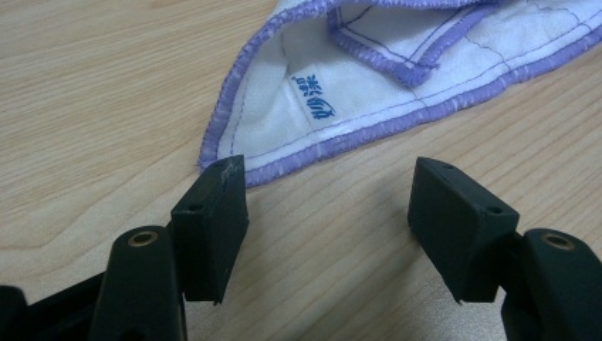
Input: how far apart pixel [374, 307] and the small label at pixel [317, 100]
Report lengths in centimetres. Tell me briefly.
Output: Measured in 3D, the distance from pixel [374, 307] to the small label at pixel [317, 100] is 7.9 cm.
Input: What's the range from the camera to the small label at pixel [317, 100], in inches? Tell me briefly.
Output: In this image, the depth of the small label at pixel [317, 100] is roughly 4.9 in.
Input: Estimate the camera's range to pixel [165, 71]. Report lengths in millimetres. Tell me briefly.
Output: From the lens, pixel [165, 71] is about 141 mm away.
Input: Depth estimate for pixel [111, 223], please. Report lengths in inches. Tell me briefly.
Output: The estimated depth of pixel [111, 223] from the camera is 4.2 in.
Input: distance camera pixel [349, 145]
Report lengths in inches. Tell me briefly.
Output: Seen from the camera, pixel [349, 145] lies at a depth of 4.7 in.
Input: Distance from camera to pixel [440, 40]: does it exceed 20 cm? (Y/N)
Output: N.
